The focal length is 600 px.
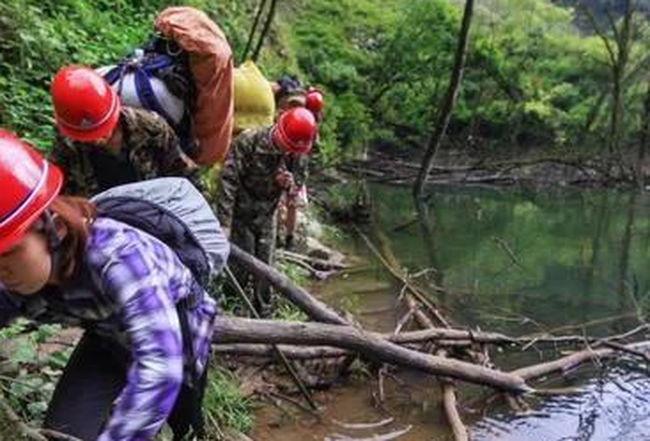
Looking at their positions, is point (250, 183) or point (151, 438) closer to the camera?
point (151, 438)

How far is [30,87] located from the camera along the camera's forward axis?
5.46 metres

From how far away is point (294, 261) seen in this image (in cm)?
727

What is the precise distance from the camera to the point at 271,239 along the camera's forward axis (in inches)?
229

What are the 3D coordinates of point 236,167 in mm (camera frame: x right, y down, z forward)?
(-776, -443, 5345)

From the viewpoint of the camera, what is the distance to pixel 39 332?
10.6 feet

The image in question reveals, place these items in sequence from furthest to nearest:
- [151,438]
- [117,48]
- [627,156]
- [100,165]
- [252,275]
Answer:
[627,156] → [117,48] → [252,275] → [100,165] → [151,438]

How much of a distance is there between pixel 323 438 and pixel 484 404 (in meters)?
1.39

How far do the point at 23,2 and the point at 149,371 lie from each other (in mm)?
5945

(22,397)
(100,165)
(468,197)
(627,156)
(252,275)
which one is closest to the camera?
(22,397)

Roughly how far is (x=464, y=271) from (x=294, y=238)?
2696 mm

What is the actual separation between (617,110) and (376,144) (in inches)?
313

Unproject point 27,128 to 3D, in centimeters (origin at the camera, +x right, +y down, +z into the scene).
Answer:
(-243, -73, 502)

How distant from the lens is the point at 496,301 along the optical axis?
24.4 feet

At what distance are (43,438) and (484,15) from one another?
1257 inches

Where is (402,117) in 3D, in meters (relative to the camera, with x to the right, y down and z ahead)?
(2.68, -3.43, 21.16)

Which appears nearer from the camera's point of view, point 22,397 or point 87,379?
point 87,379

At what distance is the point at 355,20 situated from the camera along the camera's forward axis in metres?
24.0

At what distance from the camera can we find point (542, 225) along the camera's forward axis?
13640 millimetres

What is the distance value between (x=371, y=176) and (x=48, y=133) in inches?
528

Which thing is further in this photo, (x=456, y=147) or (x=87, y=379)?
(x=456, y=147)

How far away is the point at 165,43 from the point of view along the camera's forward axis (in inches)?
166

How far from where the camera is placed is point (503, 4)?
1314 inches
